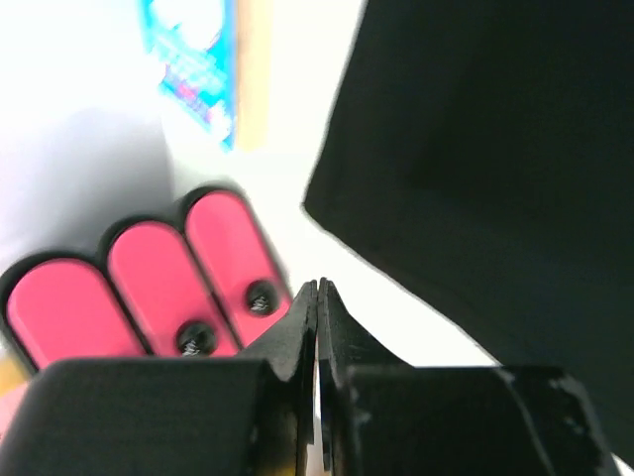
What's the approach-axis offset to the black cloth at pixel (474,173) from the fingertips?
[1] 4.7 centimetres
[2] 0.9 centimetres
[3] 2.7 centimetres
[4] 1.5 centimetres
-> [1] 4.7 centimetres
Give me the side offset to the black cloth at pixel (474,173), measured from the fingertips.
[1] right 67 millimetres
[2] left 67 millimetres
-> [1] right 67 millimetres
